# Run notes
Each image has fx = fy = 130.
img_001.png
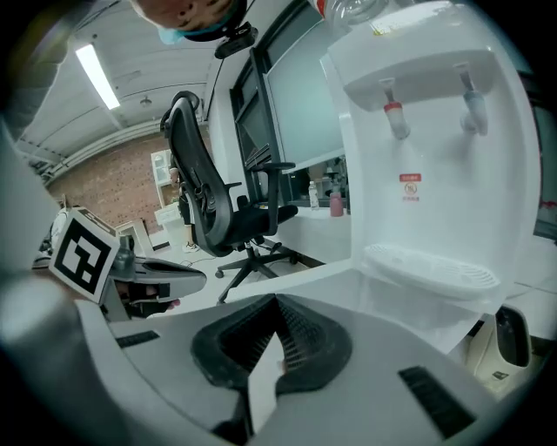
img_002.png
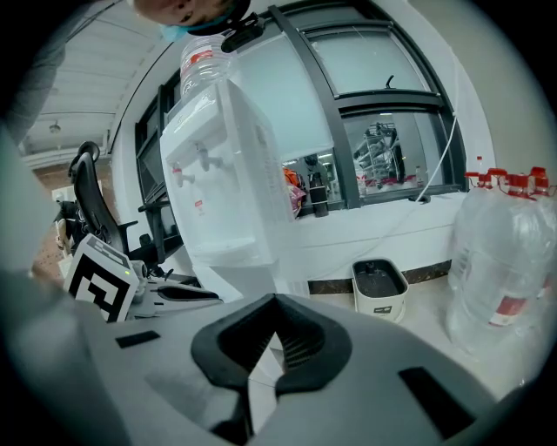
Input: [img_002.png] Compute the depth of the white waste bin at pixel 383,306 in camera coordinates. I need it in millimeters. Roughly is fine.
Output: 306
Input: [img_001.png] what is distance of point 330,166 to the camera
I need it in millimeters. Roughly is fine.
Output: 949
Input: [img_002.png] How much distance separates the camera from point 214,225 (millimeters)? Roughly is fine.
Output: 329
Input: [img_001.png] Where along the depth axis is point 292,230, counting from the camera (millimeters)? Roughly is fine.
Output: 951
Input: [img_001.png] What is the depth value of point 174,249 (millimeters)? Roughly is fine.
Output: 1956
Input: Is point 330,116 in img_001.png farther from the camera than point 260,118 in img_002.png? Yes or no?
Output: yes
